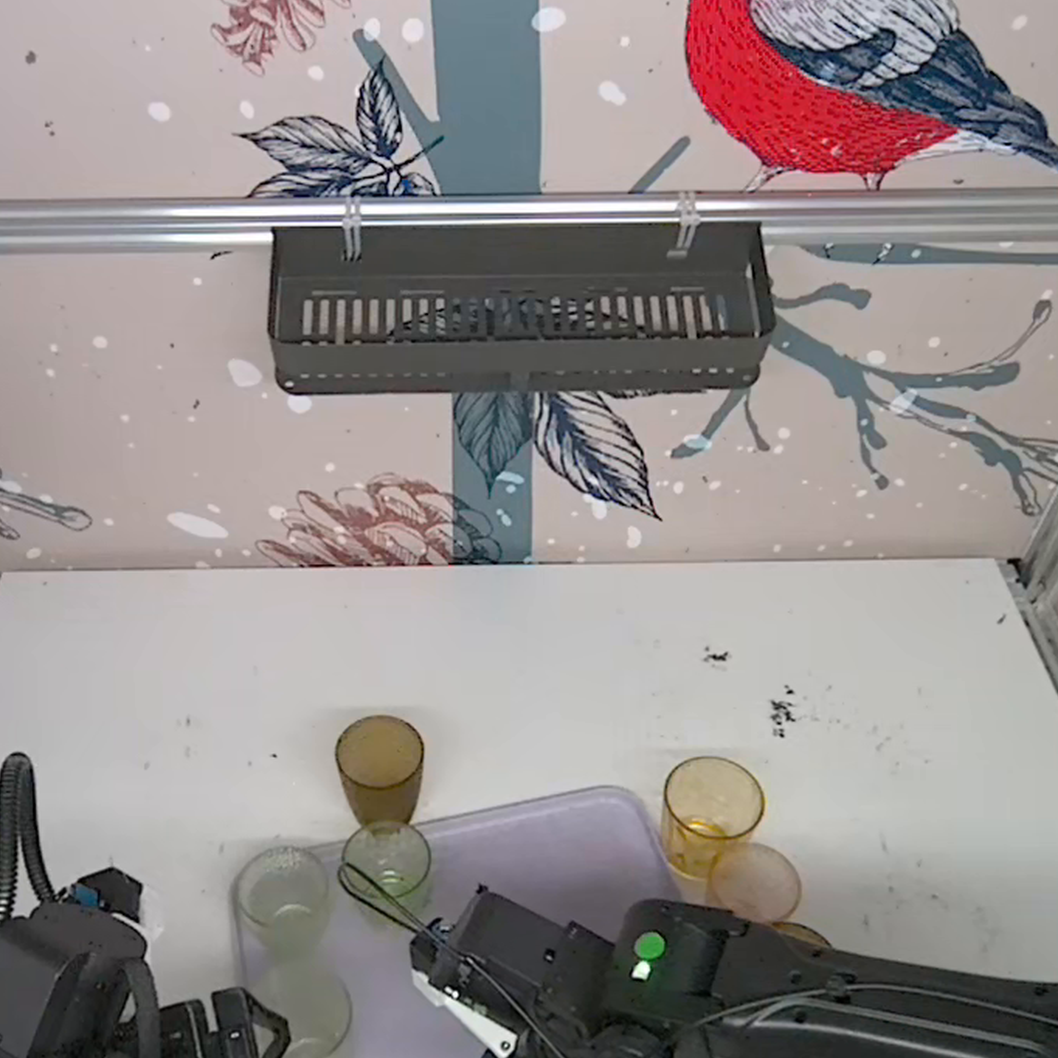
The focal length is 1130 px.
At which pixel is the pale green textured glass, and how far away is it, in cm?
(287, 892), 93.0 cm
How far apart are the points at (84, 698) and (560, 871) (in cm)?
50.5
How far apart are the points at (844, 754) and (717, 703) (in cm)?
12.9
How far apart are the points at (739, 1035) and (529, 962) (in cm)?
12.1
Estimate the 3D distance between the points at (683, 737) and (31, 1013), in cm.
72.6
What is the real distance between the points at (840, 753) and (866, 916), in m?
0.179
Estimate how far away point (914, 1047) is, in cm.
48.4
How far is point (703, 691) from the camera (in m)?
1.141
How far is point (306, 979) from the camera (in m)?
0.820
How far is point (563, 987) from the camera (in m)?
0.592
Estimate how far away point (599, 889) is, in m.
0.990
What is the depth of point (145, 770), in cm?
107.4
